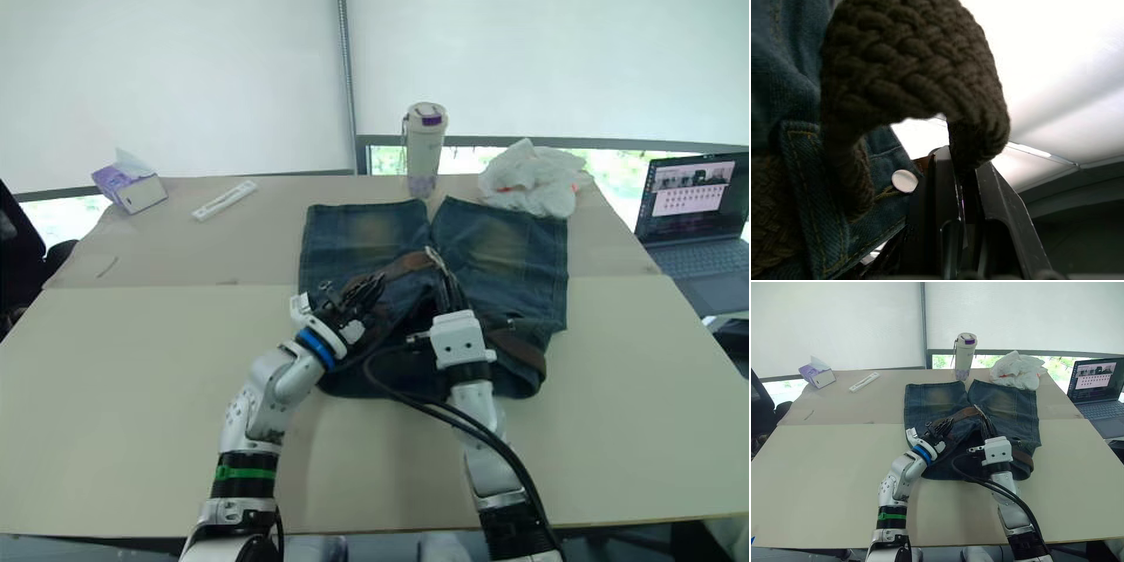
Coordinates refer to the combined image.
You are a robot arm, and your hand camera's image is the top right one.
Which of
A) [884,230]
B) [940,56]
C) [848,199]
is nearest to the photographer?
[940,56]

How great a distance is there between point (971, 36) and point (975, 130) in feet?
0.088

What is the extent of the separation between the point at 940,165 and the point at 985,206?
2.1 centimetres

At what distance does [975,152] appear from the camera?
0.230 feet

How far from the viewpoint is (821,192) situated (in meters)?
0.080

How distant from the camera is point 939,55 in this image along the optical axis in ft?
0.200

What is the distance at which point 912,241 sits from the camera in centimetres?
6.3

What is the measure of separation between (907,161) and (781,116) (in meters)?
0.064

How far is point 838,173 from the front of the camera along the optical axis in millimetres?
76

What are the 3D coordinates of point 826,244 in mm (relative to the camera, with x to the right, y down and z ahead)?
(-40, 38, 82)

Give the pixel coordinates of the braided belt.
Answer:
[908, 64]

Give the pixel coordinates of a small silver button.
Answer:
(905, 181)

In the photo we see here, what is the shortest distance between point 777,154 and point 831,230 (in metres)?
0.033

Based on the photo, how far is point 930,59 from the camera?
0.060 metres

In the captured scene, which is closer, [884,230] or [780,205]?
[780,205]

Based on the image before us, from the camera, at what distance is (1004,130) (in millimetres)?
65

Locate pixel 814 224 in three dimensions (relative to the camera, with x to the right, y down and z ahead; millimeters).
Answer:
(-44, 30, 80)

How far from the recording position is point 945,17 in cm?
6.2

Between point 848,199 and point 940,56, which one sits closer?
point 940,56
